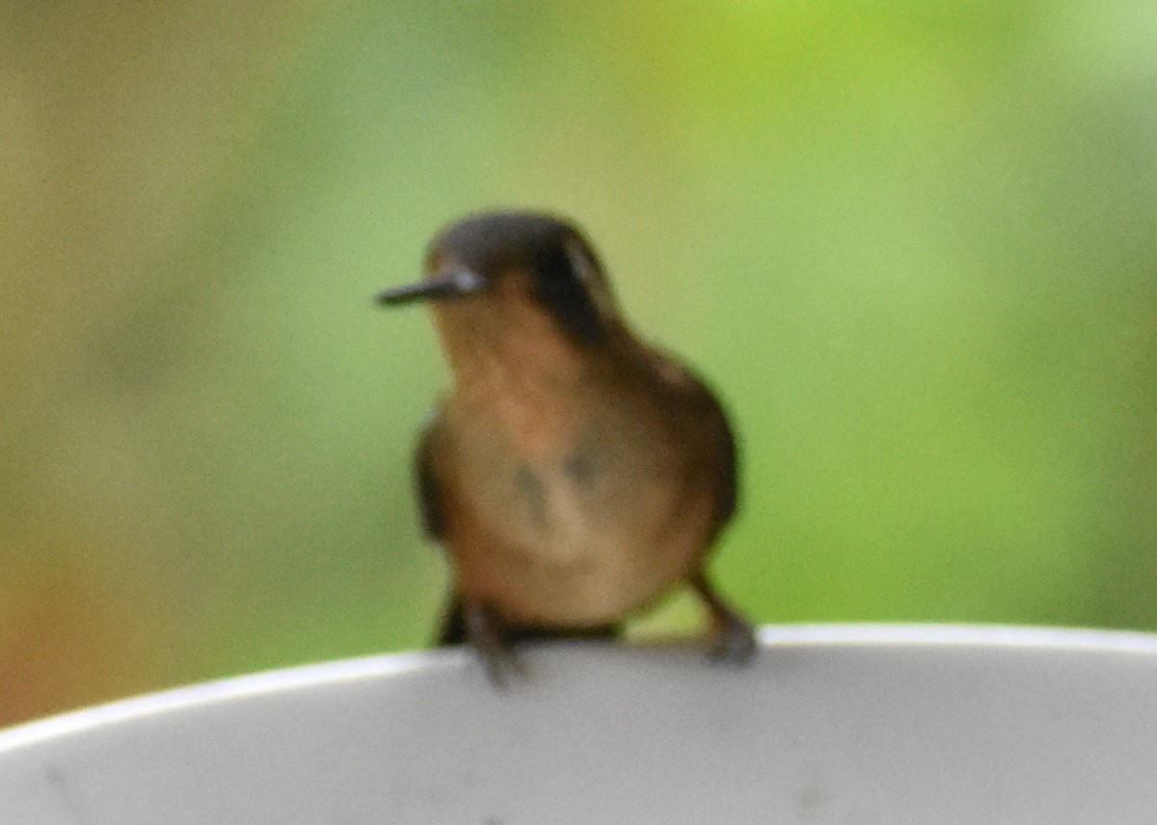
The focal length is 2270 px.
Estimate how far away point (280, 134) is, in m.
0.36
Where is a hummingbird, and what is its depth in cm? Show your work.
Location: (561, 448)
Endpoints: (488, 214), (617, 632)
Apparent size = √((617 − 488)² + (632 − 214)²) = 437 px
Actual size ≈ 5.3 cm
Distance = focal length × actual size / apparent size = 2270 × 5.3 / 437 = 27.5 cm
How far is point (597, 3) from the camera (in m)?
0.36
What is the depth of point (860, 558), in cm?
39.6
